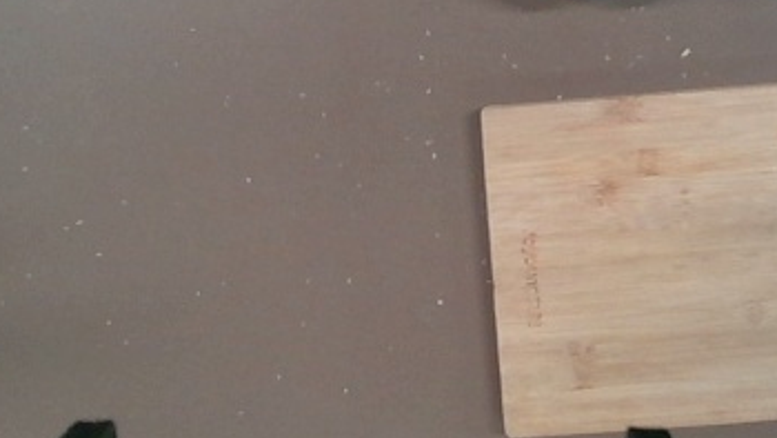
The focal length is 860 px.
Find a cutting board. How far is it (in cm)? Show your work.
Pixel: (664, 296)
Endpoints: (725, 90), (749, 420)
Apparent span = sqrt((749 - 725)^2 + (420 - 90)^2) = 331 px
Real span ≈ 23.7 cm
Distance = focal length * real span / apparent span = 860 * 23.7 / 331 = 61.6 cm
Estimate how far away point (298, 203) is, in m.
0.604
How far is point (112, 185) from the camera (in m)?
0.606
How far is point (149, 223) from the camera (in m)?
0.609
